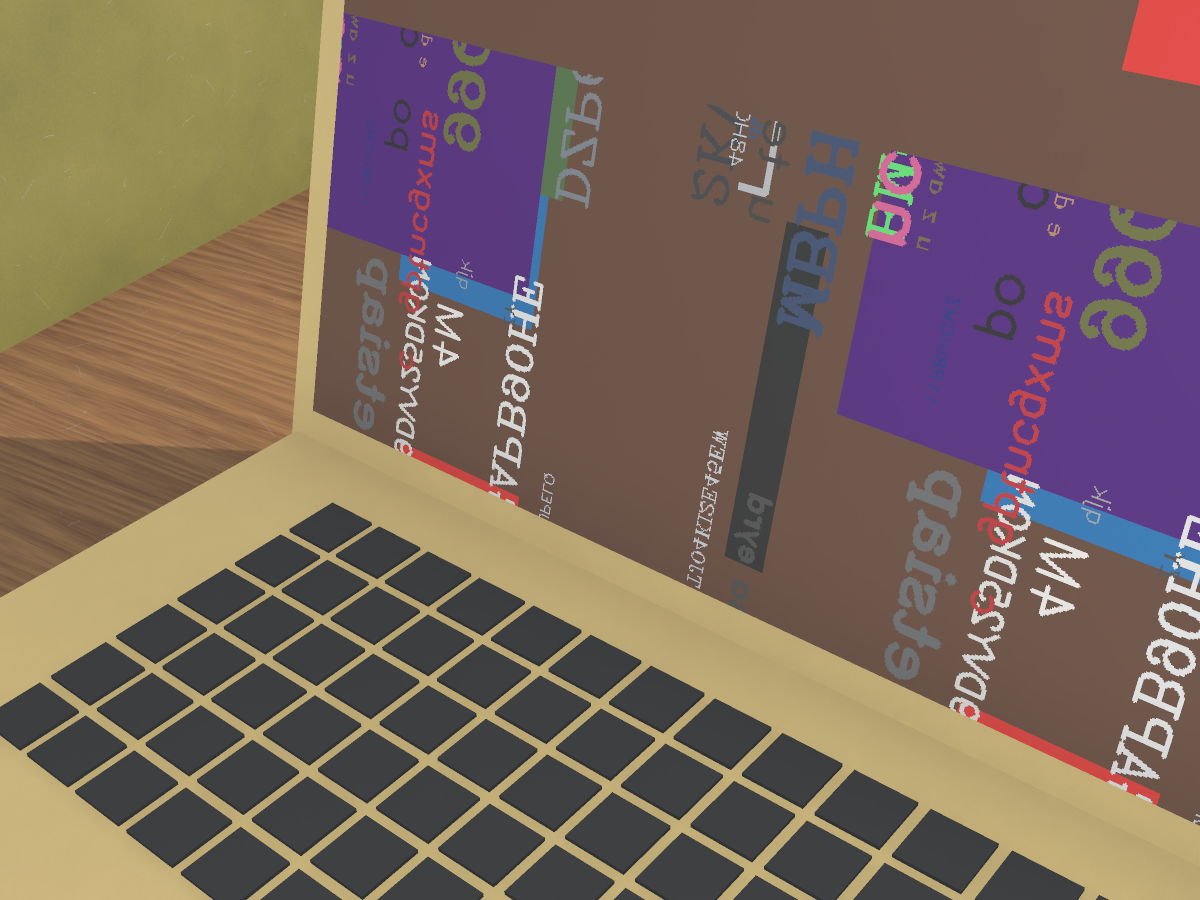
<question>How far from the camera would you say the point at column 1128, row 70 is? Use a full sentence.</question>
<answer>The camera depth at the point at column 1128, row 70 is 29.1 centimeters.</answer>
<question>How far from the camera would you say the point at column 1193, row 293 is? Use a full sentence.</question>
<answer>The camera depth at the point at column 1193, row 293 is 29.2 centimeters.</answer>
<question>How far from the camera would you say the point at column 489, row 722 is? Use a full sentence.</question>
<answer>The camera depth at the point at column 489, row 722 is 35.5 centimeters.</answer>
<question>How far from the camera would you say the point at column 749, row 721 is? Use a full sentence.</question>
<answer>The camera depth at the point at column 749, row 721 is 35.3 centimeters.</answer>
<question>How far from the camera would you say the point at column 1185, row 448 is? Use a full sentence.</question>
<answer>The camera depth at the point at column 1185, row 448 is 29.8 centimeters.</answer>
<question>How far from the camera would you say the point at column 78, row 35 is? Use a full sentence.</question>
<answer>The camera depth at the point at column 78, row 35 is 53.2 centimeters.</answer>
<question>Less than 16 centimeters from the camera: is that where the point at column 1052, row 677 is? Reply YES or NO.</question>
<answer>NO</answer>
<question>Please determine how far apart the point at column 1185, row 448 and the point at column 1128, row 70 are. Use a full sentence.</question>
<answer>Measured in 3D, the distance from the point at column 1185, row 448 to the point at column 1128, row 70 is 7.3 centimeters.</answer>
